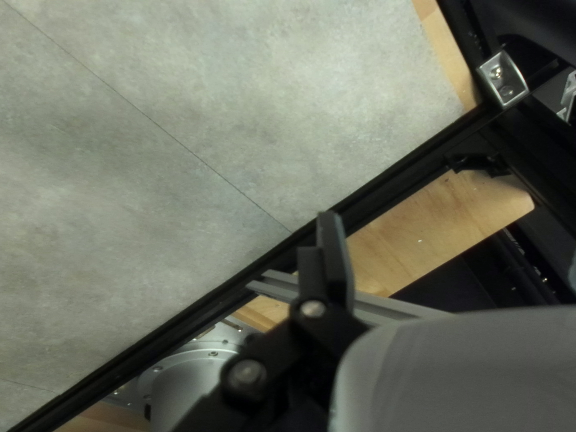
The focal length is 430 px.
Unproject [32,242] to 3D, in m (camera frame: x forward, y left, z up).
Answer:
(0.309, 0.179, -0.018)

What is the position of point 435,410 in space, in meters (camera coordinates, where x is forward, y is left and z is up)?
(0.066, -0.023, -0.030)

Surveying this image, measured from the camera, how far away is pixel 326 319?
0.10 m

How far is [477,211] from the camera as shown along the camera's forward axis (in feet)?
1.21

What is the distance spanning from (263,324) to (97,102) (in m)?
0.26

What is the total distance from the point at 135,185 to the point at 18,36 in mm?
104

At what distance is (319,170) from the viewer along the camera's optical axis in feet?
1.01

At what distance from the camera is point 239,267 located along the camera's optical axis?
0.36 m

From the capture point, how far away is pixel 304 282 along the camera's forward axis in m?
0.12

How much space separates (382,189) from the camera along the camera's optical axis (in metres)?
0.32

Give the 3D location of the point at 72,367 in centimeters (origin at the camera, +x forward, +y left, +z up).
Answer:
(41.1, 20.2, -14.2)

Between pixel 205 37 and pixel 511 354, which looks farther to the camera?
pixel 205 37

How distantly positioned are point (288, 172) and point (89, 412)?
36.0cm

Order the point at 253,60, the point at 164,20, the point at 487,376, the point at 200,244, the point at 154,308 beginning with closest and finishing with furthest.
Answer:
the point at 487,376, the point at 164,20, the point at 253,60, the point at 200,244, the point at 154,308

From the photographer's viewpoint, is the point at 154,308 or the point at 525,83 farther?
the point at 154,308

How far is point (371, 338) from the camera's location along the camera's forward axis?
8.0 cm

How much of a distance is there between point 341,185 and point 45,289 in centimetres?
24.2

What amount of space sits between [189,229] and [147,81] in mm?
117

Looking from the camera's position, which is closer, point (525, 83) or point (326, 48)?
point (326, 48)

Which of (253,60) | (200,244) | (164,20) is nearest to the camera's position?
(164,20)

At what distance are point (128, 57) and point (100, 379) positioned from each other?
314mm

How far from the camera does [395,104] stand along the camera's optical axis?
0.28 metres

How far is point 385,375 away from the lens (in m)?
0.07
